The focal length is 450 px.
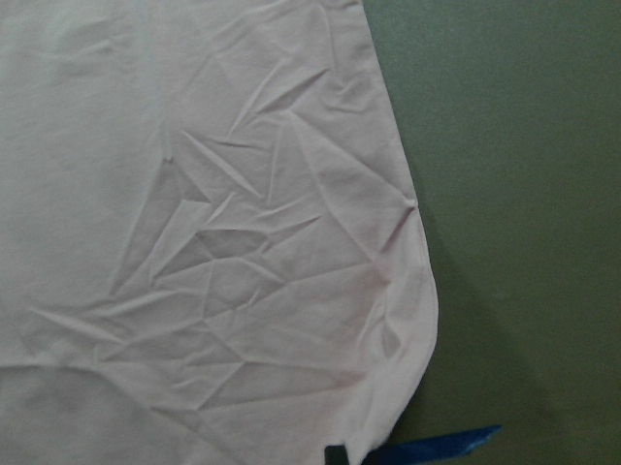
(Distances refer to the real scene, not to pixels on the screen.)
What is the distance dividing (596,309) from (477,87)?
0.11m

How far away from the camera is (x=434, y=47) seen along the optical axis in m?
0.22

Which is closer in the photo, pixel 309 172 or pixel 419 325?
pixel 419 325

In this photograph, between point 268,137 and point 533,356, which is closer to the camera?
point 533,356

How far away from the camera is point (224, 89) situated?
8.80 inches

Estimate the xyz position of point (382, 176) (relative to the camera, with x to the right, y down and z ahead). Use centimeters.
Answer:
(3.4, -2.6, 21.4)

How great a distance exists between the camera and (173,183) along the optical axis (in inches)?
8.71

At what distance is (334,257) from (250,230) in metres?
0.04

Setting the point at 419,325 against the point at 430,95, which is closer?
the point at 419,325

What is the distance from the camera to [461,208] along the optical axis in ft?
0.68

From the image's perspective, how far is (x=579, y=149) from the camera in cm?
20.6

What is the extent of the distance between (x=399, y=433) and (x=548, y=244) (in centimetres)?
10.8

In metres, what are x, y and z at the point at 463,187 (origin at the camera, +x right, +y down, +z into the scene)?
(0.071, -0.020, 0.209)

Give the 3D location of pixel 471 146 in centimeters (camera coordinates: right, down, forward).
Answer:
(7.5, -4.0, 21.1)

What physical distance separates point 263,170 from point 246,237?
0.110 feet

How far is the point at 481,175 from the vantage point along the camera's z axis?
0.685 ft

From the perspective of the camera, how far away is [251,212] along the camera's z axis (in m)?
0.22

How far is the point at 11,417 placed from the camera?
215mm

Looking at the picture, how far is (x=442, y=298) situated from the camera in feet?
0.67

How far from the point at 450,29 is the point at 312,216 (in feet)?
0.38

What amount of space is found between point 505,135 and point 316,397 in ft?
0.49
